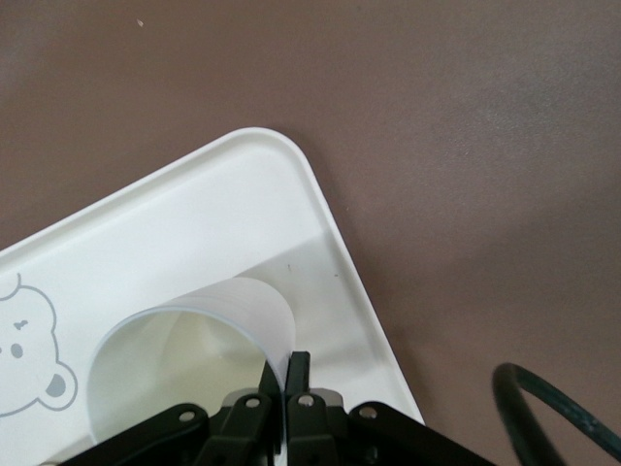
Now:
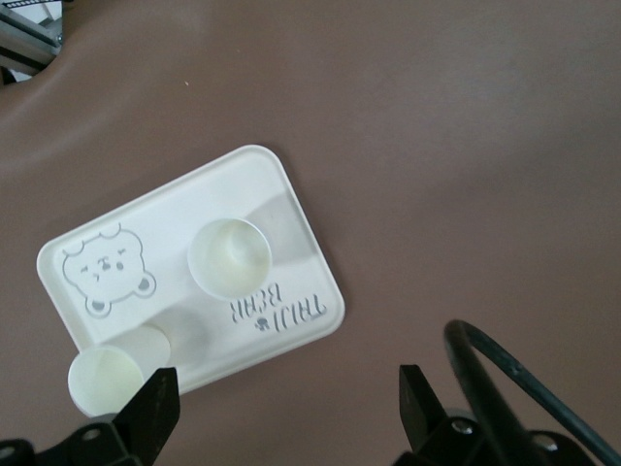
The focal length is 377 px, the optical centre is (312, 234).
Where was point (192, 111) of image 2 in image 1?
[149, 71]
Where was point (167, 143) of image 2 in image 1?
[104, 130]
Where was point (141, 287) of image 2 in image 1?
[51, 391]
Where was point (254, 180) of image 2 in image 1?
[258, 198]
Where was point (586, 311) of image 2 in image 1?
out of view
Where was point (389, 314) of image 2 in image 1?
out of view
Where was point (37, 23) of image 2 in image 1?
out of view
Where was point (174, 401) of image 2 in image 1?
on the gripper
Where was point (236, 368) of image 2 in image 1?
out of view
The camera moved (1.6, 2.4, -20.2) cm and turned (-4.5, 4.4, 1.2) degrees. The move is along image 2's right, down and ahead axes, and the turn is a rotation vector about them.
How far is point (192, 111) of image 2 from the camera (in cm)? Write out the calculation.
Match in image 1: (149, 71)
Lens distortion: small
Without the rotation = (149, 71) rotated by (4.5, -4.4, -1.2) degrees = (102, 31)
Shift in x = 102 - 192 = -90 px
Pixels from centre = 102 - 312 = -210 px
Depth = (focal length * move right - pixels from centre * move ahead) / shift = (377 * 1.6 - (-210) * (-20.2)) / (-90) = (603.2 - 4242) / (-90) = -3638.8 / (-90) = 40.4 cm
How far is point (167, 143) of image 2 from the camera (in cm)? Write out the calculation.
Match in image 1: (104, 130)
Lens distortion: small
Without the rotation = (104, 130) rotated by (4.5, -4.4, -1.2) degrees = (56, 96)
Shift in x = 56 - 167 = -111 px
Pixels from centre = 56 - 312 = -256 px
Depth = (focal length * move right - pixels from centre * move ahead) / shift = (377 * 1.6 - (-256) * (-20.2)) / (-111) = (603.2 - 5171.2) / (-111) = -4568 / (-111) = 41.2 cm
